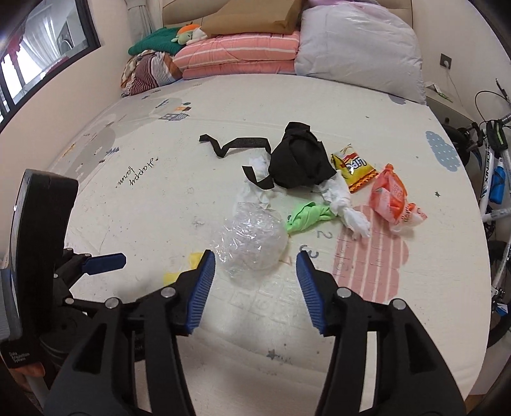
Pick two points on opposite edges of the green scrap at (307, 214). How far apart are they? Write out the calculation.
True span ≈ 3.0 cm
Endpoints: (304, 205), (312, 226)
Span in pixels = √((312 − 304)² + (226 − 205)²) = 22 px
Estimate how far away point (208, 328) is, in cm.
18.9
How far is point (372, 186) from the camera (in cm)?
28.1
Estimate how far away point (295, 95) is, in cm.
49.8
